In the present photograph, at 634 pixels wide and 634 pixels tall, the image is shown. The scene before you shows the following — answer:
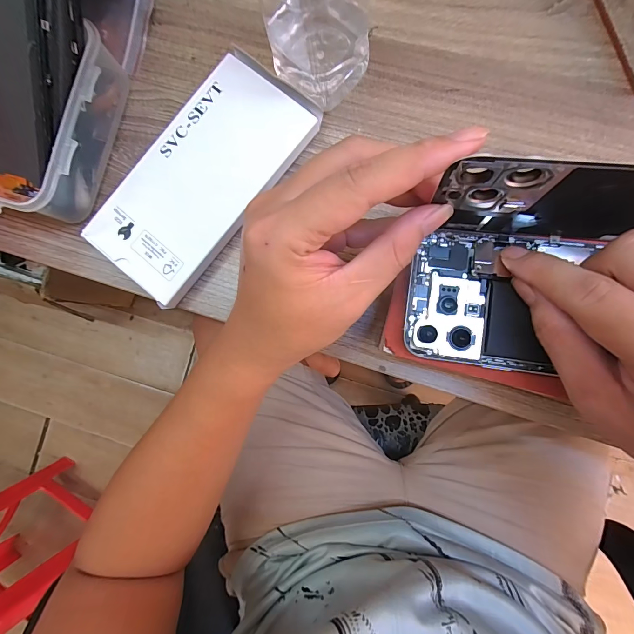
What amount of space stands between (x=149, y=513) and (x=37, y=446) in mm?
1099

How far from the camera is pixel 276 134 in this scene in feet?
0.821

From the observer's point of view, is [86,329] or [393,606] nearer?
[393,606]

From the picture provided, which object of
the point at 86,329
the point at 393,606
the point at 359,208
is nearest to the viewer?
the point at 359,208

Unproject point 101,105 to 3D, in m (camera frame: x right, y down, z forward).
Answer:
(-0.164, -0.161, 0.264)

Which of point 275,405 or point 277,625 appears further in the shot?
point 275,405

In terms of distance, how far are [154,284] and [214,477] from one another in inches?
6.10

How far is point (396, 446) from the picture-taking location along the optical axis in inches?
20.19

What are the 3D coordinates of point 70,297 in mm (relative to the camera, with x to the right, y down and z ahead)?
(-579, -45, 814)

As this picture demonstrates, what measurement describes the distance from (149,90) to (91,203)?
10.2 cm

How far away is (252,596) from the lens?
0.382 metres

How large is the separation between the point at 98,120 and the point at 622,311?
1.156 ft

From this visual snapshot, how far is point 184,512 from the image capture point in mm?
263

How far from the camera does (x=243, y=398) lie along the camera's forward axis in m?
0.223

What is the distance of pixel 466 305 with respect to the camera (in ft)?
0.666

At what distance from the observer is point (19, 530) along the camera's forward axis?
1034 mm

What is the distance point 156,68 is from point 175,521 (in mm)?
354

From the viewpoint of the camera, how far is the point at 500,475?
1.270 ft

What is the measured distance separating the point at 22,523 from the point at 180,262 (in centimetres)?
130.6

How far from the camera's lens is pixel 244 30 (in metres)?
0.274

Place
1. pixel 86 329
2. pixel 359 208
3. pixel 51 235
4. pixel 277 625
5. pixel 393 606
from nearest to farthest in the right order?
1. pixel 359 208
2. pixel 393 606
3. pixel 51 235
4. pixel 277 625
5. pixel 86 329

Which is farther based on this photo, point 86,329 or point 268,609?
point 86,329

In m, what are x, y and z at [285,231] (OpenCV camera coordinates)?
(-0.014, -0.037, 0.151)
